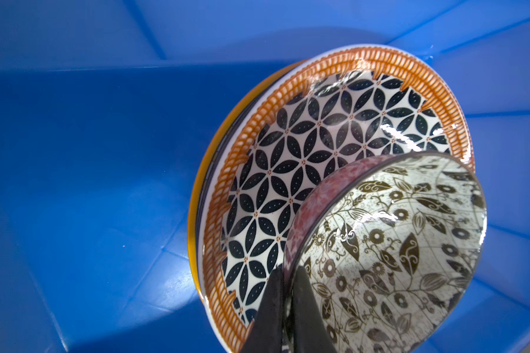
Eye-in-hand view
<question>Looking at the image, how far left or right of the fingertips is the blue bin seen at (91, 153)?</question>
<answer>11.1 centimeters left</answer>
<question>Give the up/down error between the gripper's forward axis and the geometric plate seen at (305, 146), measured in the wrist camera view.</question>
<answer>4.0 centimeters up</answer>
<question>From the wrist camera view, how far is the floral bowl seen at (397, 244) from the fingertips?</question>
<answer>about 8.9 centimeters</answer>
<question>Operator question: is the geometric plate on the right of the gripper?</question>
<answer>yes</answer>
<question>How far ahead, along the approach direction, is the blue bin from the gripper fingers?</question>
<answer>about 4.6 centimeters</answer>
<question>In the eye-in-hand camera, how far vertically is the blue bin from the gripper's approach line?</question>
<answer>4.4 centimeters up</answer>
